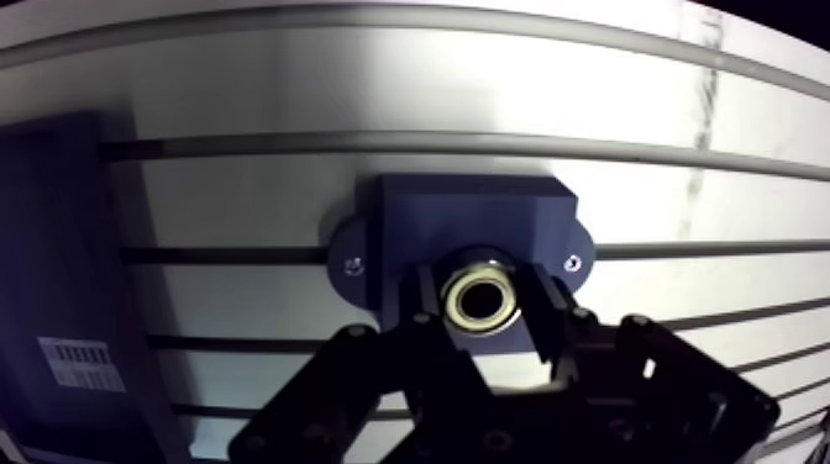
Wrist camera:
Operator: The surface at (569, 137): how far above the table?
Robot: 0 mm.
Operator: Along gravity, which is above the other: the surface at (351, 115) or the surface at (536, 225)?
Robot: The surface at (536, 225).
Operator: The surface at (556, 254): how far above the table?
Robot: 25 mm.
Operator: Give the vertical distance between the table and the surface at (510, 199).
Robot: 24 mm.
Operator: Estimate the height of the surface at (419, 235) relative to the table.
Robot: 25 mm.
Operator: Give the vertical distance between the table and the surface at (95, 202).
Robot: 16 mm.
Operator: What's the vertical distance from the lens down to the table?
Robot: 181 mm.
